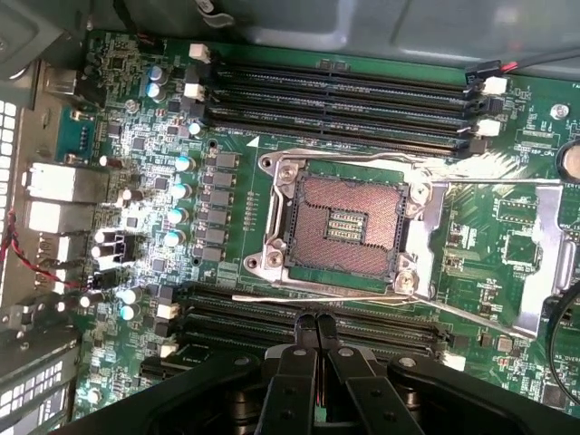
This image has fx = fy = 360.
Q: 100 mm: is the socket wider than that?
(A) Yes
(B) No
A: B
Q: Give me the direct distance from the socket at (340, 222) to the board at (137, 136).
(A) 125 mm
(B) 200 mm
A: A
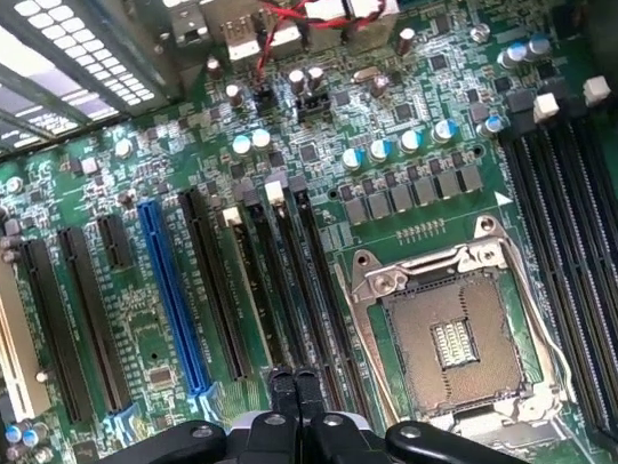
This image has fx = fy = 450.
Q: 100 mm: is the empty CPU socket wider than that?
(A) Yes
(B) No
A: B
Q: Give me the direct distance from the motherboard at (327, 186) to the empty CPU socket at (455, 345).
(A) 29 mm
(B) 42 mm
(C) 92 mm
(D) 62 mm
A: C
